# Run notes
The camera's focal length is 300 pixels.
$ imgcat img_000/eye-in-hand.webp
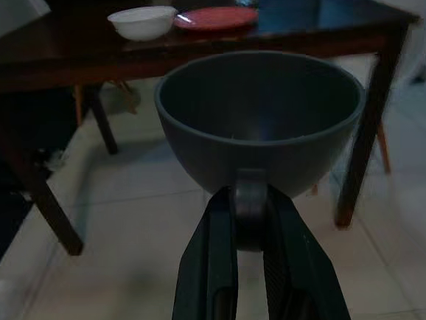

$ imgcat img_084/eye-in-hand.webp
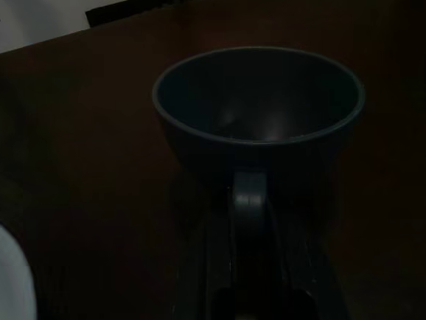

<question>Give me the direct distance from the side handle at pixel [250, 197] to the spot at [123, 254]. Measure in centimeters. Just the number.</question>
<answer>9.1</answer>
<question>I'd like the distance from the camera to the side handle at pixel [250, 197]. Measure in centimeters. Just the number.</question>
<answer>9.6</answer>
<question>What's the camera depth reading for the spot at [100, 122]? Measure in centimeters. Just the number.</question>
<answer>25.0</answer>
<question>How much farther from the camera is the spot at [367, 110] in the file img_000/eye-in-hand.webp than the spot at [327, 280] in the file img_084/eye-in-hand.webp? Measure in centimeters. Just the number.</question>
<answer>67.1</answer>
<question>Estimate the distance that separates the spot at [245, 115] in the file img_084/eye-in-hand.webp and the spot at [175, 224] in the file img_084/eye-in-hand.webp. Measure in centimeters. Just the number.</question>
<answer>7.7</answer>
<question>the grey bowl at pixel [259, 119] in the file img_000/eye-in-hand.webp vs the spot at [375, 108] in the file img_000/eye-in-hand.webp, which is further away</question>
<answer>spot at [375, 108] in the file img_000/eye-in-hand.webp</answer>
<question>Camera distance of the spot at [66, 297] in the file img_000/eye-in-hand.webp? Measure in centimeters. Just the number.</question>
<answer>88.3</answer>
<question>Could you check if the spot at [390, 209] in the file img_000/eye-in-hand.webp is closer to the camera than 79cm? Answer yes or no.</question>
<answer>No</answer>
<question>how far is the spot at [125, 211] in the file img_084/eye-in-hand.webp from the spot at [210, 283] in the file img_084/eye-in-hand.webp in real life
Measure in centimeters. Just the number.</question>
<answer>12.3</answer>
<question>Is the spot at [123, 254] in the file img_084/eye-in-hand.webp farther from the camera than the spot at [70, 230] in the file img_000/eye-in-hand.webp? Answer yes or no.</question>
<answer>No</answer>
